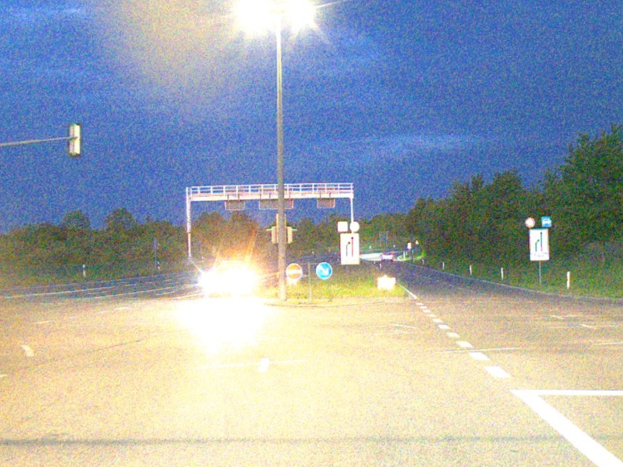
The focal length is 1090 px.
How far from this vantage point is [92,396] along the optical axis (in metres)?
13.2

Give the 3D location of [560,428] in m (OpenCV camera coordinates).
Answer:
(2.38, 1.78, 10.30)

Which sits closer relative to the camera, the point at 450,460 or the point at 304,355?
the point at 450,460

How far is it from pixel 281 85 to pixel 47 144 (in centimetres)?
949

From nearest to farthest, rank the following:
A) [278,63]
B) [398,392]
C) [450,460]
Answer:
[450,460] → [398,392] → [278,63]

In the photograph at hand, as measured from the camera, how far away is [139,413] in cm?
1169

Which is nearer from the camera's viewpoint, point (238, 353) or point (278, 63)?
point (238, 353)

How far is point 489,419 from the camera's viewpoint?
10943mm

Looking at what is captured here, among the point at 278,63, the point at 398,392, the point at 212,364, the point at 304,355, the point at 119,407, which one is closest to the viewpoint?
the point at 119,407

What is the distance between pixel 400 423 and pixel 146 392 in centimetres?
403

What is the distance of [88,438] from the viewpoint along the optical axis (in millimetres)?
9925

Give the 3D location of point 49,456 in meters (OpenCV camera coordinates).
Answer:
(-2.12, 1.73, 9.03)

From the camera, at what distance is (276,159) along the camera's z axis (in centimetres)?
4402

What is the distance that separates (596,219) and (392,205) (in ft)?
45.2

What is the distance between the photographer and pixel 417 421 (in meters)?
10.8

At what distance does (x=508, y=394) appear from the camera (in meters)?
13.1

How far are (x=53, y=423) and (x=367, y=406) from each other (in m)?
3.30

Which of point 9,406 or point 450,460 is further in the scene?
point 9,406

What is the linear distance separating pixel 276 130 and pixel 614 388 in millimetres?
31321

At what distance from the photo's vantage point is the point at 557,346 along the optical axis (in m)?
21.1

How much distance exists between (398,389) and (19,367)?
632cm

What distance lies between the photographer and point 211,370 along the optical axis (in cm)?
1657

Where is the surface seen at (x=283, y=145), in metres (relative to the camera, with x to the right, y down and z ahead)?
(-1.08, -3.36, 44.18)
